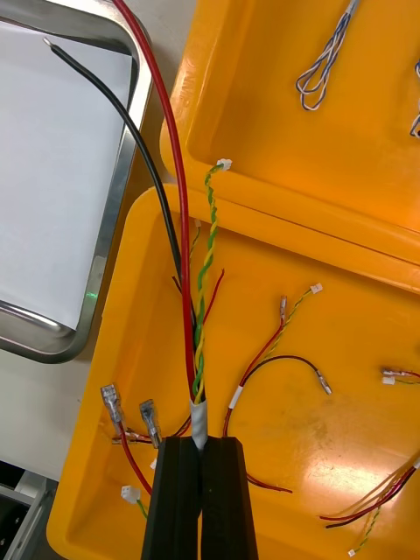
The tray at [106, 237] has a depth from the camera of 24.5 cm.
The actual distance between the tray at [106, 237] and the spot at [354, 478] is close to 29.1 cm.
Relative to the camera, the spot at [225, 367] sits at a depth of 28.8 cm.
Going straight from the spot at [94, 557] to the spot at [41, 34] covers 39.7 cm.
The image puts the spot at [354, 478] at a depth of 29.9 cm.
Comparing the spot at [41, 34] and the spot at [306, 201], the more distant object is the spot at [41, 34].
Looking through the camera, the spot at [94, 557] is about 27.2 cm away.
